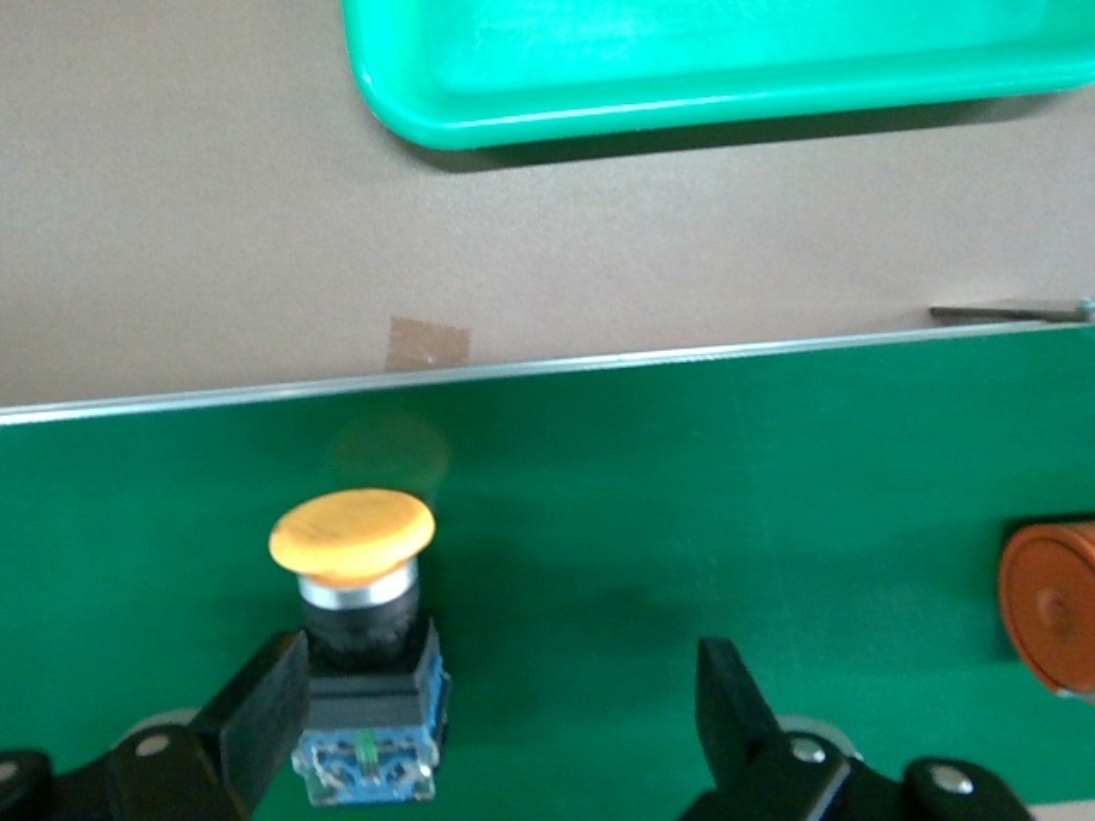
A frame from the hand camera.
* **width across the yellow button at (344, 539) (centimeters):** 3.9
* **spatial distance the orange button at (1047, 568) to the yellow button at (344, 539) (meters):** 0.181
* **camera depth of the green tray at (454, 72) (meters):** 0.223
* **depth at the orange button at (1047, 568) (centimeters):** 17.3
